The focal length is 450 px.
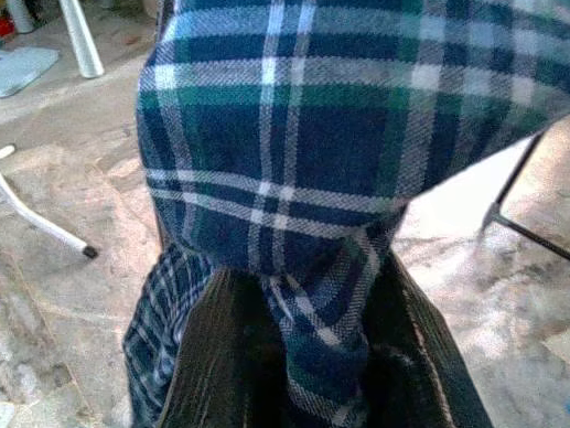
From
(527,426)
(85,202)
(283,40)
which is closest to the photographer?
(283,40)

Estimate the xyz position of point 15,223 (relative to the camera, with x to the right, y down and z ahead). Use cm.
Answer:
(-70.9, 2.5, 114.9)

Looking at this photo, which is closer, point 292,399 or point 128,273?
point 292,399

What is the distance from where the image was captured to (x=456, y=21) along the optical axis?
5.8 cm

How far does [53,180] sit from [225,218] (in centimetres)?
137.9

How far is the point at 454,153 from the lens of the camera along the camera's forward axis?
0.060 metres

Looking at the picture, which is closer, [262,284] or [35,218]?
[262,284]

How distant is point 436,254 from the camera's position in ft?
3.612

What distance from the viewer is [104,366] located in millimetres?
875

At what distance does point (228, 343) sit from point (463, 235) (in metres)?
1.183

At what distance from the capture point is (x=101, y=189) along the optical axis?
1.241m

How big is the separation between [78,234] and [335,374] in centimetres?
118.9

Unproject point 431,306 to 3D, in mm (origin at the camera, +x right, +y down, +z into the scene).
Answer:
(22, 14, 69)

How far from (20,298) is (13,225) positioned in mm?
255

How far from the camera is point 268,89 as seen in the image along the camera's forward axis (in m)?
0.057

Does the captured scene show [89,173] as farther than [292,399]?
Yes

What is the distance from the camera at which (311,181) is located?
0.058 metres

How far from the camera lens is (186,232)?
65 millimetres

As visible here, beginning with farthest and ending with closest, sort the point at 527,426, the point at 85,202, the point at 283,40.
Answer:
the point at 85,202, the point at 527,426, the point at 283,40

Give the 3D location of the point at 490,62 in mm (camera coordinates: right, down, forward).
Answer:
(26, -19, 59)

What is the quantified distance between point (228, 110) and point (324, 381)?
3.8cm

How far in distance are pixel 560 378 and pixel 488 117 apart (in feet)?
3.351

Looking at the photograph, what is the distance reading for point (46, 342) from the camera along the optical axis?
2.984ft
